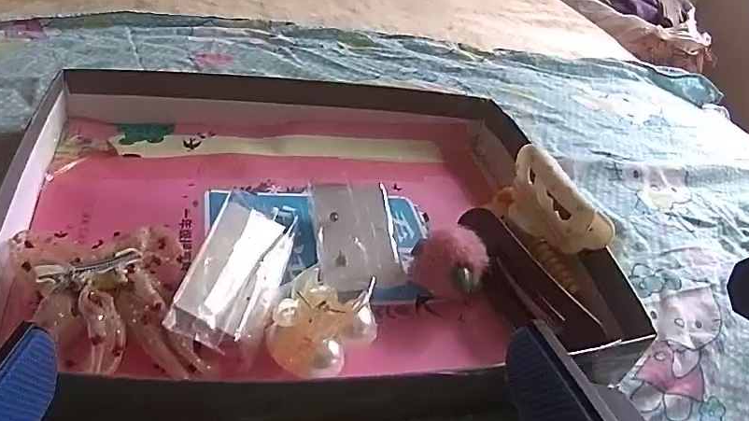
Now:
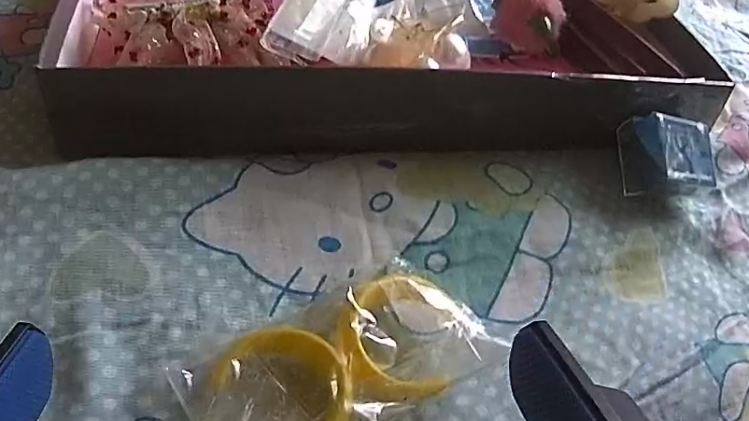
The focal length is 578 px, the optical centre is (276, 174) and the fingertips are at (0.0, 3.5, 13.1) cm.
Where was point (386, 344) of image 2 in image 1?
out of view
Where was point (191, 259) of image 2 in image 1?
out of view
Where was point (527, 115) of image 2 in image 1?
[426, 398]
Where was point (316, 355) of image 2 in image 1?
out of view
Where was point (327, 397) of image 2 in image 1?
out of view
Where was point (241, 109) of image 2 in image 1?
[138, 404]
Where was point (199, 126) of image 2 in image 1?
[100, 415]
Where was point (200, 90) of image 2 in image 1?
[98, 392]
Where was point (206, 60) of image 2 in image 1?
[107, 350]
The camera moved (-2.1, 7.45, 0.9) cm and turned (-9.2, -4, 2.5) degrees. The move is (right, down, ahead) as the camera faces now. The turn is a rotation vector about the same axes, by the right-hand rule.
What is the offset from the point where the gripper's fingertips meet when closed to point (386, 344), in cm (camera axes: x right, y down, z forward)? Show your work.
In image 1: out of view, so can't triangulate
Estimated depth ≈ 15.3 cm
Right of the camera ≈ 3.0 cm
Down from the camera ≈ 4.7 cm
Offset = (right, down, depth) − fingertips = (3.0, 4.7, 15.3) − (0.0, 3.5, 13.1) = (3.0, 1.2, 2.2) cm
Would the fingertips close on that exact spot? no
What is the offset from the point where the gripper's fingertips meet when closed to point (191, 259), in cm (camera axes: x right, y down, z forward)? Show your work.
In image 1: out of view, so can't triangulate
Estimated depth ≈ 17.3 cm
Right of the camera = (x − centre x) × depth ÷ focal length = (191 − 276) × 17.3 ÷ 578 = -2.5 cm
Down from the camera = (y − centre y) × depth ÷ focal length = (259 − 174) × 17.3 ÷ 578 = 2.5 cm
Offset = (right, down, depth) − fingertips = (-2.5, 2.5, 17.3) − (0.0, 3.5, 13.1) = (-2.5, -1.0, 4.2) cm
Would the fingertips close on that exact spot? no
